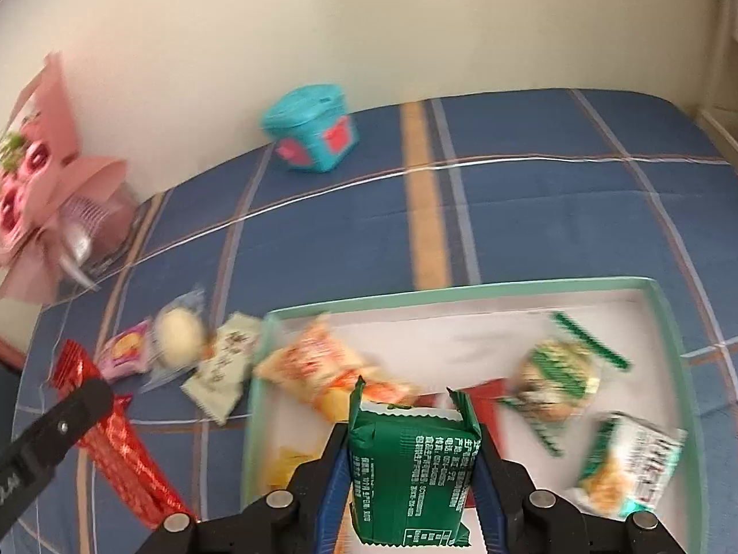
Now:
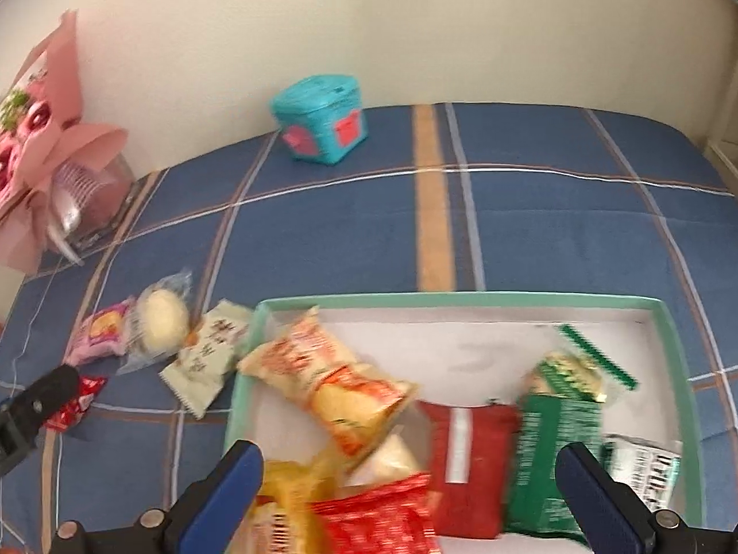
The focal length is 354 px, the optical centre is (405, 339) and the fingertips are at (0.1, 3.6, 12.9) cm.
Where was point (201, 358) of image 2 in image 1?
[219, 369]
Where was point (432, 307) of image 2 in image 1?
[429, 304]
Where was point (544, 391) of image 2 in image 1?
[536, 378]
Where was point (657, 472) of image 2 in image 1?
[655, 453]
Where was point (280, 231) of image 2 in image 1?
[283, 243]
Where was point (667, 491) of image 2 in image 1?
[664, 469]
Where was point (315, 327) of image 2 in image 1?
[323, 333]
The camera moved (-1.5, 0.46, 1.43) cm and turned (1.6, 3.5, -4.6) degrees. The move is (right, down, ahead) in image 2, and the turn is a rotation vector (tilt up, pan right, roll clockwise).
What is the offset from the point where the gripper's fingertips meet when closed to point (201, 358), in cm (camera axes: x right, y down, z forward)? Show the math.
Match in image 1: (219, 369)
Lens distortion: too large to triangulate
Estimated depth ~ 23.4 cm
Right of the camera ~ -15.4 cm
Down from the camera ~ 1.4 cm
Offset = (right, down, depth) - fingertips = (-15.4, 1.4, 23.4) - (0.1, 3.6, 12.9) = (-15.5, -2.2, 10.5) cm
Between the fingers? no
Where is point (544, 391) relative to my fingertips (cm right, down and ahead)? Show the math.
Match in image 1: (536, 378)
Lens distortion: small
With the camera's turn undone = (536, 378) rotated by (-1.6, -3.5, 4.6) degrees = (509, 397)
Shift in x = 509 - 544 = -35 px
Pixels from centre = 509 - 405 = 104 px
Depth = (focal length * move right - pixels from centre * move ahead) / shift = (354 * (-1.5) - 104 * 1.43) / (-35) = (-531 - 148.72) / (-35) = -679.72 / (-35) = 19.4 cm
Right of the camera ~ 8.1 cm
Down from the camera ~ 3.0 cm
Offset = (right, down, depth) - fingertips = (8.1, 3.0, 19.4) - (0.1, 3.6, 12.9) = (8.0, -0.6, 6.5) cm
Between the fingers? no
